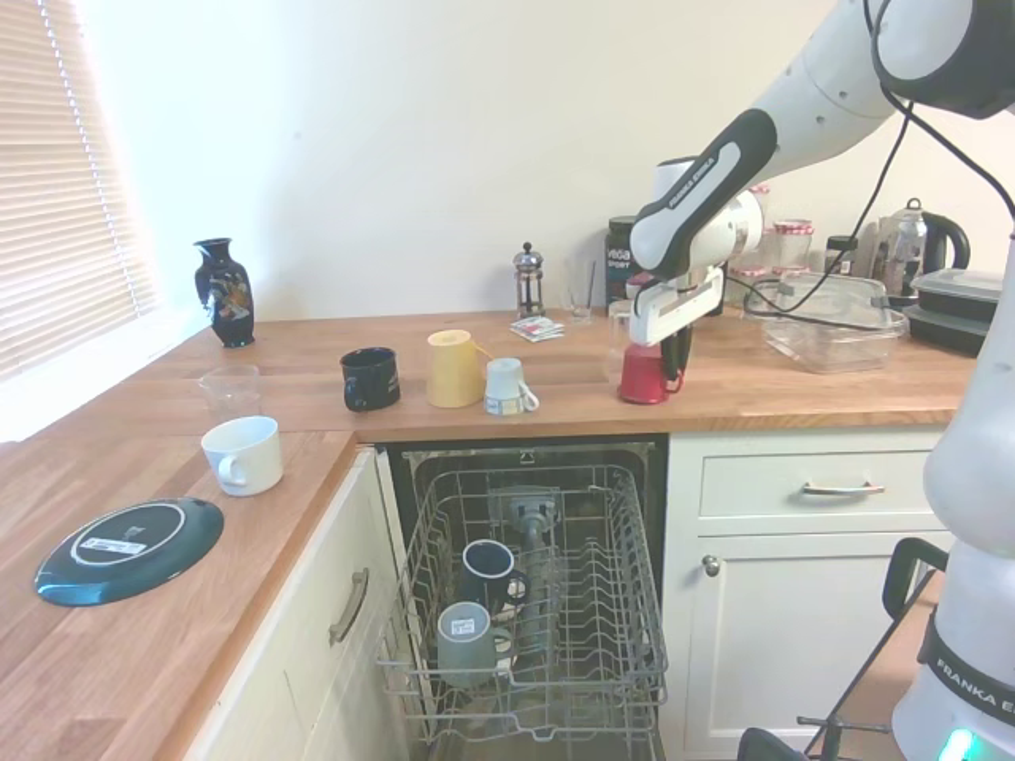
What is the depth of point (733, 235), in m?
0.797
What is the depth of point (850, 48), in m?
0.547
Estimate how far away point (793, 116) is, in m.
0.616
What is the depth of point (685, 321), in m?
0.981
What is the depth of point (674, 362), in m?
1.011
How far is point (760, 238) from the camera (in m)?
0.820
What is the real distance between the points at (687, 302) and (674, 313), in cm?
3.3
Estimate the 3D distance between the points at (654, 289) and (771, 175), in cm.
28.3
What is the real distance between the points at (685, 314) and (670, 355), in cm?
7.3
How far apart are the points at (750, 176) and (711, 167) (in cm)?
4.5
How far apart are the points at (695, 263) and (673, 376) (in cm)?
27.8
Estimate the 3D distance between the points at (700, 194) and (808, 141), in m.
0.120
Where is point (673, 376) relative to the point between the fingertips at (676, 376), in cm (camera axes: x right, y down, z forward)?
-0.9, 0.0, -1.2
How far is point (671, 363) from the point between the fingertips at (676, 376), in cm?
3.7
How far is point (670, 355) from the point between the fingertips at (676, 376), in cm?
5.2
